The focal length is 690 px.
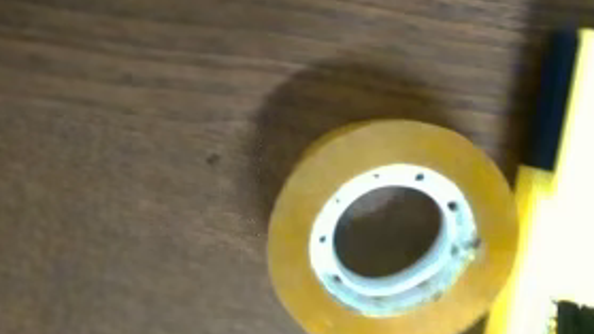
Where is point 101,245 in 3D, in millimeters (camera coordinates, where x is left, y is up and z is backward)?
(52, -21, -184)

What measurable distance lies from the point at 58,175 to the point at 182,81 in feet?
0.14

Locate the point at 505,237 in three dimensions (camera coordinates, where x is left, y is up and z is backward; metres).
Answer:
(-0.047, -0.015, -0.161)

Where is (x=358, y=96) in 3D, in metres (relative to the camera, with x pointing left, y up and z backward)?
(-0.016, 0.018, -0.176)

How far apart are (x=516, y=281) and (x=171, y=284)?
0.09m

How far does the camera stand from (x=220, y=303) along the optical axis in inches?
7.25

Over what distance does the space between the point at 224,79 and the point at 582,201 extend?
0.09 meters

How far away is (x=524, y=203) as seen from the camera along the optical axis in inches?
6.56

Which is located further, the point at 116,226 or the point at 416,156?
the point at 116,226

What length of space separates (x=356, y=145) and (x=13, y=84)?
3.64 inches

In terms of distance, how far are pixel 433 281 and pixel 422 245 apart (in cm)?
1.7

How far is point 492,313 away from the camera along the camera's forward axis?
17.3 centimetres

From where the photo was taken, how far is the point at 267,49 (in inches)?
6.92

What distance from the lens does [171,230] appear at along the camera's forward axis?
0.18 metres

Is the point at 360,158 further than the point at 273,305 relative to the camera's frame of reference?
No

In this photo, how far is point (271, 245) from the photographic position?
165 mm

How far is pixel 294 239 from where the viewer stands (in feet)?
0.54

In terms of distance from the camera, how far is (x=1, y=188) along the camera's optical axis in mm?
183

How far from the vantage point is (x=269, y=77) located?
0.18 m

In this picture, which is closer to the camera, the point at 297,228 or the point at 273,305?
the point at 297,228

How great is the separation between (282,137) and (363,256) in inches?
1.45
